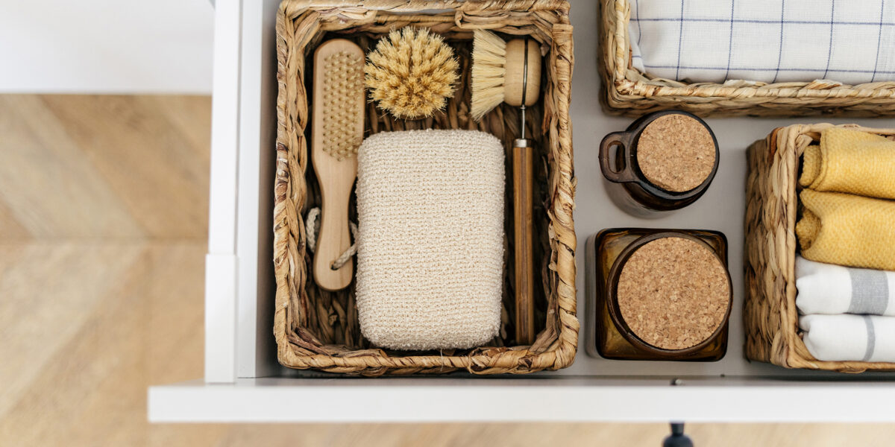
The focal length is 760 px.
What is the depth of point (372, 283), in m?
0.550
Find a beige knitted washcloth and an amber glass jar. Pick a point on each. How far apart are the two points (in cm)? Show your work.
Beige knitted washcloth: at (429, 238), depth ≈ 54.8 cm
Amber glass jar: at (661, 317), depth ≈ 51.2 cm
Difference across the image ≈ 16.5 cm
Depth difference = 54.8 − 51.2 = 3.6 cm
Distance = √(difference across the image² + depth difference²) = √(16.5² + 3.6²) = 16.9 cm
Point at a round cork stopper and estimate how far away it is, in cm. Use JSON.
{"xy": [673, 293], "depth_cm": 51.4}
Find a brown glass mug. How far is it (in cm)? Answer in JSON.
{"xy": [635, 179], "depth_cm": 53.3}
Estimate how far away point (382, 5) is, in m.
0.561
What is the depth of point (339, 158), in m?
0.583
